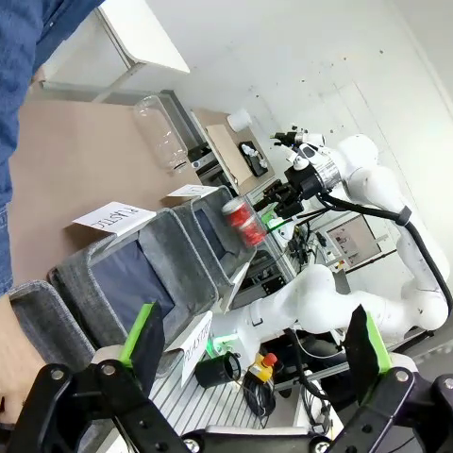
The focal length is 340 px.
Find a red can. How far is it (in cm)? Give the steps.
Pixel: (248, 225)
Endpoints: (236, 229), (255, 214)
Size in the image = sqrt((255 - 236)**2 + (229 - 214)**2) = 24 px
Real size ~ 7.1 cm
Distance = focal length * real size / size in the image = 340 * 7.1 / 24 = 100.6 cm
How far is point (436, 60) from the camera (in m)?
2.488
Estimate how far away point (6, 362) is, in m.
0.248
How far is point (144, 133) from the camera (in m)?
1.022
